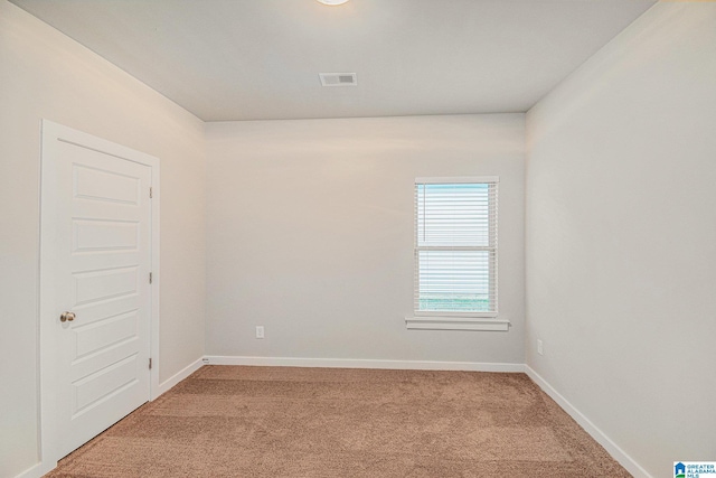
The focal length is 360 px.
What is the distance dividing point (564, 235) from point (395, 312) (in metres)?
1.78

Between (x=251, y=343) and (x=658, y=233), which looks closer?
(x=658, y=233)

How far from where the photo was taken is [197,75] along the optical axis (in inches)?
111

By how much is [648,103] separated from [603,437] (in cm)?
211

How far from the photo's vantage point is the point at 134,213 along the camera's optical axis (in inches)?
114

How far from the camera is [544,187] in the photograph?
3291 millimetres

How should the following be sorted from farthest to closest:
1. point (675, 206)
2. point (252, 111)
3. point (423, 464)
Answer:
point (252, 111) → point (423, 464) → point (675, 206)

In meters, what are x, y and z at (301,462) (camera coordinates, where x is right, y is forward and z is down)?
(-0.35, 2.25, 1.40)

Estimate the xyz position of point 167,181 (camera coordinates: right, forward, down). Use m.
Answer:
(-1.76, 3.32, -0.53)

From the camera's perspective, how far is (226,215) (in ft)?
13.1

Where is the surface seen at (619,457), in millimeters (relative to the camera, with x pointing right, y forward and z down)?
(1626, 2242, 1358)

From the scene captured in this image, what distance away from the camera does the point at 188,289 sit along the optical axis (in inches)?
145

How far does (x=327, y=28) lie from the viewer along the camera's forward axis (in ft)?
7.18

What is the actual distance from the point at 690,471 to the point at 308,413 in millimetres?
2314

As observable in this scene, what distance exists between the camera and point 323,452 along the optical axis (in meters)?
2.35

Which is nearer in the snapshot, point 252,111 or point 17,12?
point 17,12

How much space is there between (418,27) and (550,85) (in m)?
1.54

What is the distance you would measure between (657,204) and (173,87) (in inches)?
140

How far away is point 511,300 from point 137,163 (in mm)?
3708

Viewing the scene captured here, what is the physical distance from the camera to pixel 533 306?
3.53 m

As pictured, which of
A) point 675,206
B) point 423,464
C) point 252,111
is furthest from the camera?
point 252,111

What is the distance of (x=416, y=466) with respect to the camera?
2.21 metres

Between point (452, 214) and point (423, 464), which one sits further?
point (452, 214)
